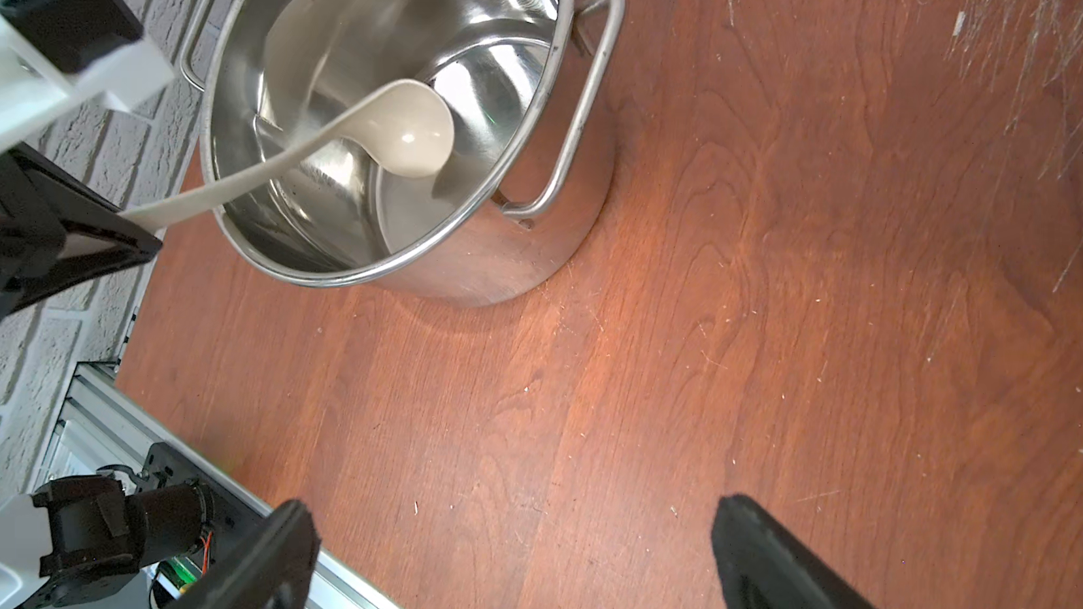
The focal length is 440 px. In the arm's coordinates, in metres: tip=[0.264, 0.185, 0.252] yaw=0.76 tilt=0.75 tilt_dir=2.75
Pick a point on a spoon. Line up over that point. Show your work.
Spoon: pixel (397, 122)
Spot straight below the gripper: (642, 422)
Offset right in the picture ≈ -0.163 m
Offset up in the picture ≈ 0.206 m
Picture right, in the arm's axes = (cos(yaw), sin(yaw)) = (cos(0.76), sin(0.76)) = (0.725, 0.689)
Picture up, in the arm's axes = (-sin(yaw), cos(yaw)) = (-0.689, 0.725)
Move = offset right × picture right + offset up × picture up = -0.163 × (0.725, 0.689) + 0.206 × (-0.689, 0.725) = (-0.260, 0.037) m
Goal = tip + move = (0.264, 0.185) + (-0.260, 0.037) = (0.004, 0.222) m
Distance to move = √((-0.260)² + 0.037²) = 0.263 m
Lined up already (within 0.02 m)? 0.263 ≥ 0.02, so no
